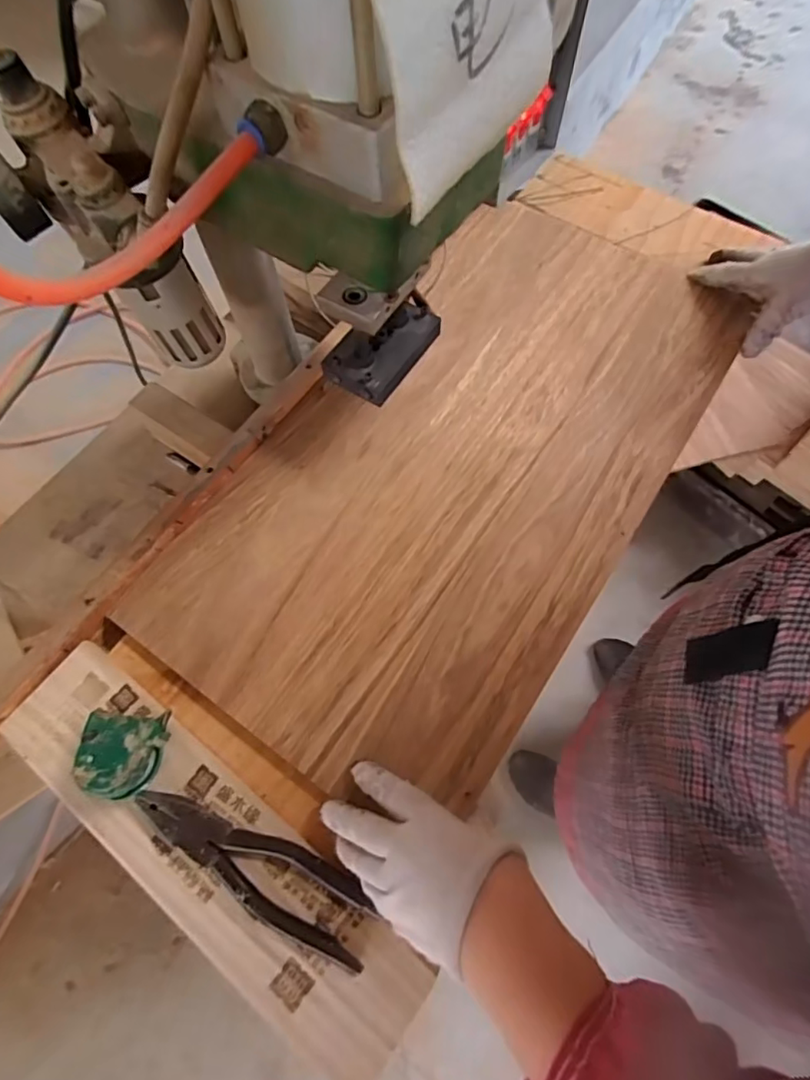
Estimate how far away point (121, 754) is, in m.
0.387
